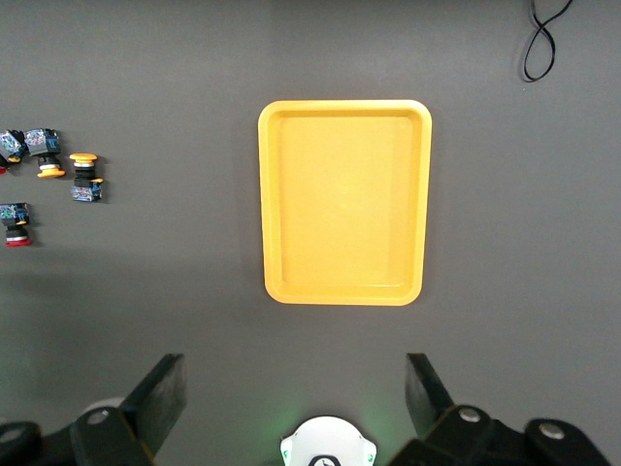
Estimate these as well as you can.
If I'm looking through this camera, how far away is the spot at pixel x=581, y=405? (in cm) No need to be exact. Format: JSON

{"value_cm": 69}

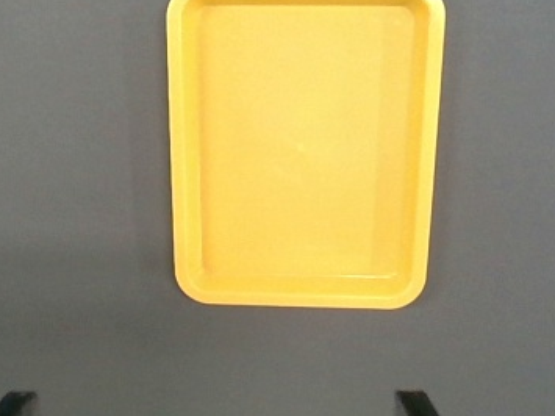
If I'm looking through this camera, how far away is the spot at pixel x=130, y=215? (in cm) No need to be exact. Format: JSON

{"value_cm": 66}

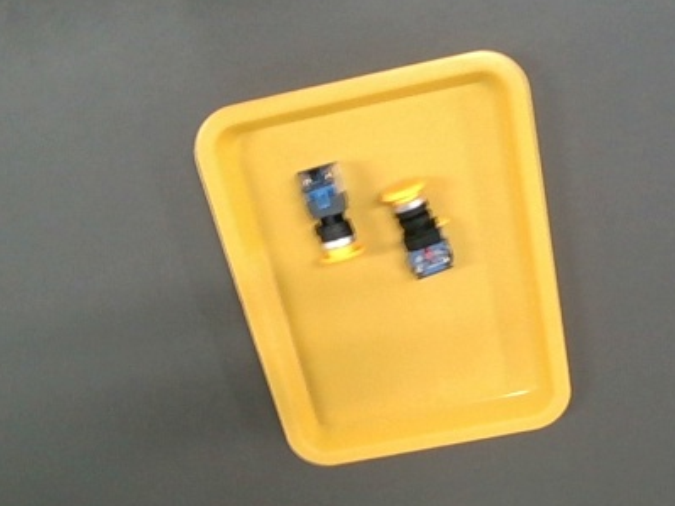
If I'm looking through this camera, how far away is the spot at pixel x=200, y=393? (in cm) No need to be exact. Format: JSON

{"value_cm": 64}

